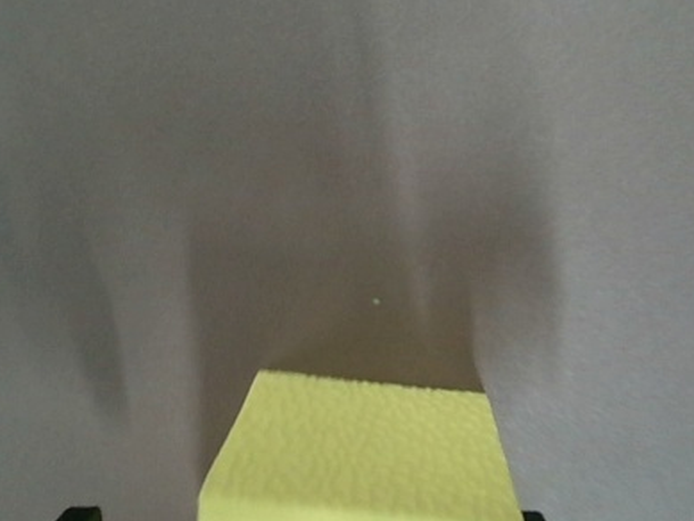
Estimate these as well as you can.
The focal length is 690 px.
Query: Guess how far pixel (45, 65) is from the lens. (Unit: metres) Leave out the unit.
Result: 0.168
Query: Guess how far pixel (257, 188) is from the lens. (Unit: metres) Leave out the unit.
Result: 0.171
Query: Guess how far pixel (525, 232) is from the lens. (Unit: metres) Leave out the unit.
Result: 0.169
Query: Guess how far pixel (430, 263) is from the lens. (Unit: metres) Leave out the unit.
Result: 0.172
Query: Guess how far pixel (322, 24) is from the lens. (Unit: metres) Leave out the unit.
Result: 0.161
Query: Guess how far pixel (541, 363) is from the lens. (Unit: metres) Leave out the unit.
Result: 0.176
Query: If I'm looking through this camera, how far away is pixel (99, 421)? (Unit: metres) Leave out the unit.
Result: 0.188
